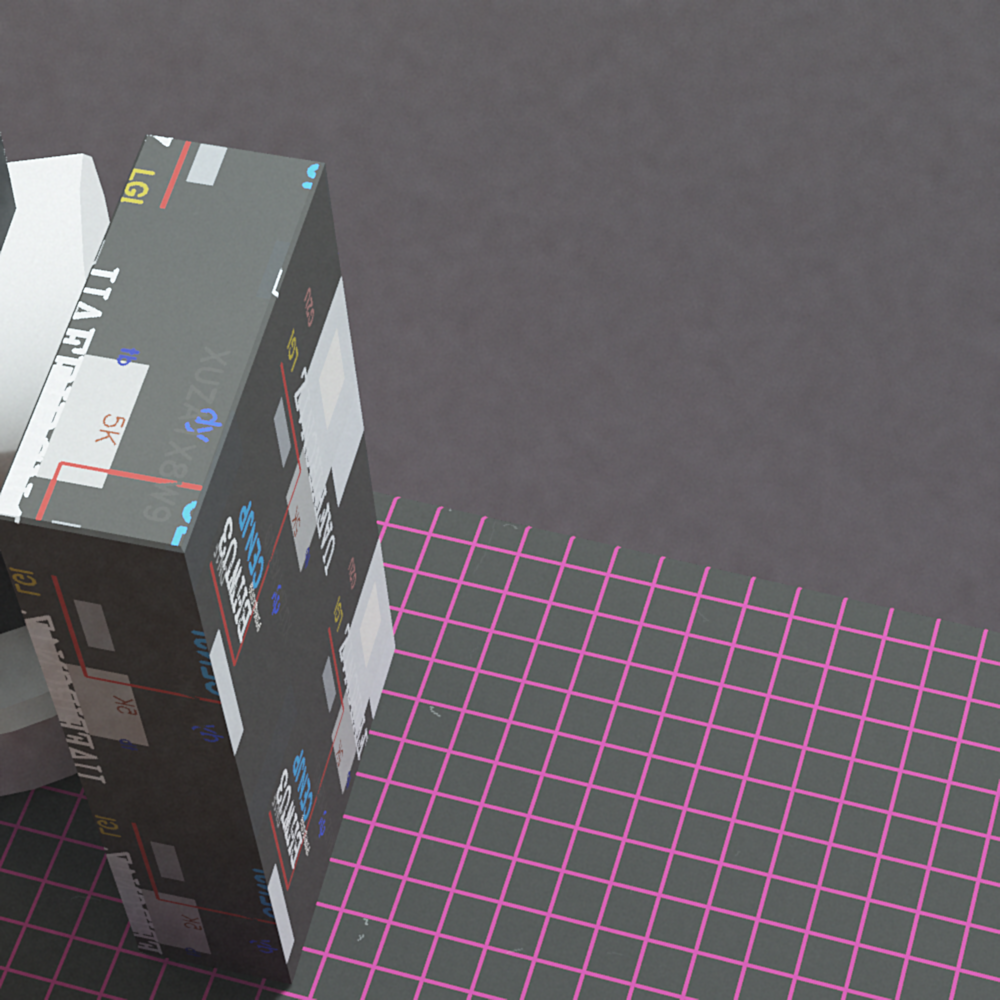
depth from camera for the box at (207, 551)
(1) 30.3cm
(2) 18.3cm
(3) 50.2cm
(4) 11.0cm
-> (3)
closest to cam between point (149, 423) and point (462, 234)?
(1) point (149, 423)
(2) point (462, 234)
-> (1)
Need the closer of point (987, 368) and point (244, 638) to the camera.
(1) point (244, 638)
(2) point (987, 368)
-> (1)
